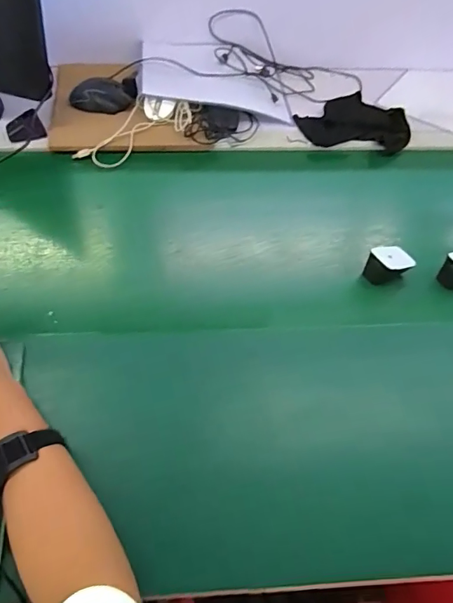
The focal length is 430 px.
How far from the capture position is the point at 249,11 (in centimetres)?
92.4

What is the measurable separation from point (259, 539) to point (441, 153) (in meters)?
0.787

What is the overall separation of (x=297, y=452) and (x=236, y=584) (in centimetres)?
24.5

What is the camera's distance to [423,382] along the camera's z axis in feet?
2.092

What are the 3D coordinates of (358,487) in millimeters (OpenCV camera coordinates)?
(173, 253, 594)

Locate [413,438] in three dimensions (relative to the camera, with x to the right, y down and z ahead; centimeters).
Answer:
(24.7, 19.0, 61.1)

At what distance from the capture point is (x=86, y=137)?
77.7 cm

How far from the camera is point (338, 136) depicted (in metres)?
0.884

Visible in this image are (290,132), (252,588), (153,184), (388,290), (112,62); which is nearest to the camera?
(252,588)

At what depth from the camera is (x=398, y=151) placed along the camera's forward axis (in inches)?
34.97

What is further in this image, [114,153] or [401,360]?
[114,153]

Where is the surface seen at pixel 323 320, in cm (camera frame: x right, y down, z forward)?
(14.1, 3.3, 68.1)

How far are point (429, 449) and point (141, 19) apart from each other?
964 millimetres

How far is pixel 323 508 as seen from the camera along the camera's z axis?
58.7 centimetres

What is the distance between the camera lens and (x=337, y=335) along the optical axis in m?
0.673

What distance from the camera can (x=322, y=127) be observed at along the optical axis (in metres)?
0.898

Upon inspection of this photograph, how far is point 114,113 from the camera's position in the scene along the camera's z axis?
2.738ft

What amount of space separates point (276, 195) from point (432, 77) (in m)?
0.580

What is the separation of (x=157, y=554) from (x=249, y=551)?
0.097 meters

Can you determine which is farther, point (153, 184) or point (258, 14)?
point (258, 14)

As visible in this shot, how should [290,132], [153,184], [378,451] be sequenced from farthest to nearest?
[290,132]
[153,184]
[378,451]

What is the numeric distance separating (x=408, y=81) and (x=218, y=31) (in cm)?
44.5

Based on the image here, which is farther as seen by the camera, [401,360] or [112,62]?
[112,62]
